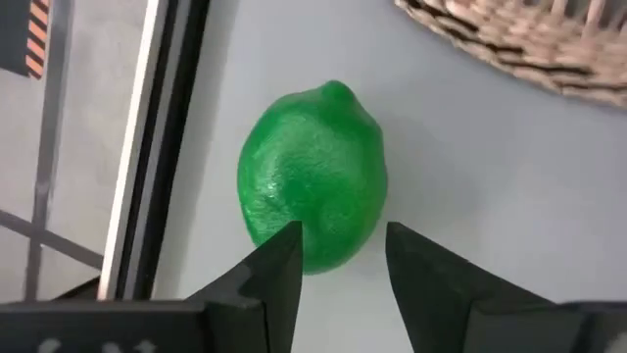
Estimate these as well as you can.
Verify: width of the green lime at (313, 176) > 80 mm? nope
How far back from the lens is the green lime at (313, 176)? 4.7 in
